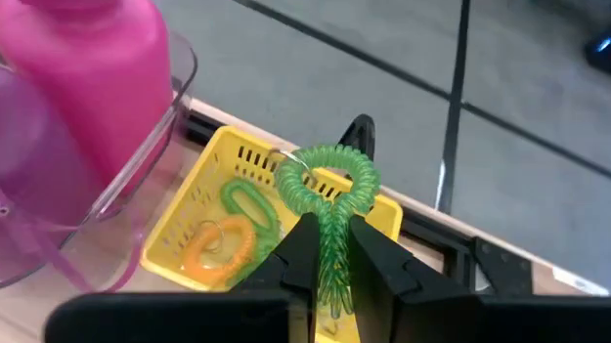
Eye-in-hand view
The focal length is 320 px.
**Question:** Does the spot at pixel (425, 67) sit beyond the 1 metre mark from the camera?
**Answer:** yes

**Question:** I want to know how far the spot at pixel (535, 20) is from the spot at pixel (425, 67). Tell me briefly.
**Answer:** Close to 1.57 metres.

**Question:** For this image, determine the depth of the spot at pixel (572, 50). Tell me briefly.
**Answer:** Close to 2.61 metres.

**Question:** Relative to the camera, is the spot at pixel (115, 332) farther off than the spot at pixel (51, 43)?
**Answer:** no

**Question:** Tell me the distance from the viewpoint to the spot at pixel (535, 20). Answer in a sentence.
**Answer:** The spot at pixel (535, 20) sits about 2.70 metres away.

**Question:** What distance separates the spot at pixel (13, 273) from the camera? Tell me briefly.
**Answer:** 0.13 metres.

